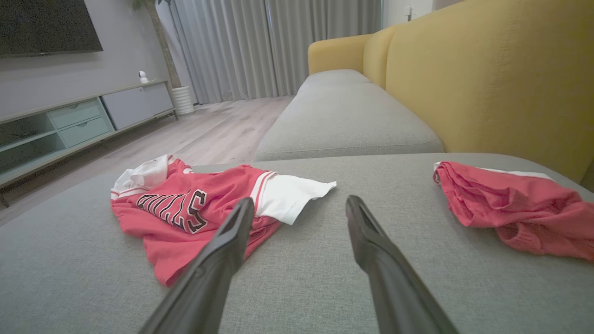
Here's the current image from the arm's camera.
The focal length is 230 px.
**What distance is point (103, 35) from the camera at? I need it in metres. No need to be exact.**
It's 2.25 metres away.

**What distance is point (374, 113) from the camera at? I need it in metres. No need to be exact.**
It's 0.78 metres away.

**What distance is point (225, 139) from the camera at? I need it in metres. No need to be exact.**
It's 1.97 metres away.

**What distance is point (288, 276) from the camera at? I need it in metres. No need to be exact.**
It's 0.23 metres away.

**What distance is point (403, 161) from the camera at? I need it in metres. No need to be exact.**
It's 0.43 metres away.

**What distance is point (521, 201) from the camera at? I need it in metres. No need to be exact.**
It's 0.21 metres away.

